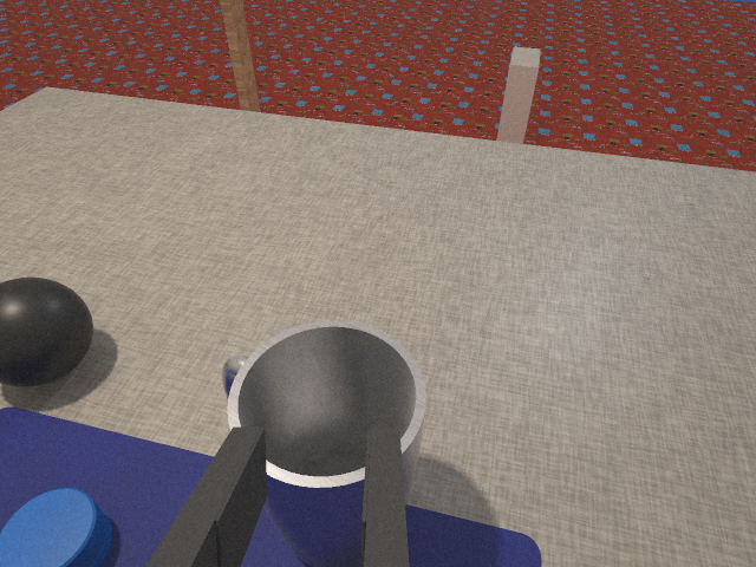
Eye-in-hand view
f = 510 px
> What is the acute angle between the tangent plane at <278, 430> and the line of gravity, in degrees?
4 degrees
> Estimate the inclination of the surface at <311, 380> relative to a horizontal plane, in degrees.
88 degrees
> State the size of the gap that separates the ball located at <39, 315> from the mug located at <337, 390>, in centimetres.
11.7 cm
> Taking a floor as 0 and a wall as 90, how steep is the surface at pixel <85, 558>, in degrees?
90 degrees
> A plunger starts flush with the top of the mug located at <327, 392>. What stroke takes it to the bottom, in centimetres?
9.8 cm
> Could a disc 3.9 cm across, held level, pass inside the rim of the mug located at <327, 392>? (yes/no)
Yes
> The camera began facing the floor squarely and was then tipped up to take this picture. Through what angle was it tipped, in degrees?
47 degrees
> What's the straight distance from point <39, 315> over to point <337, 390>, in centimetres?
17.9 cm
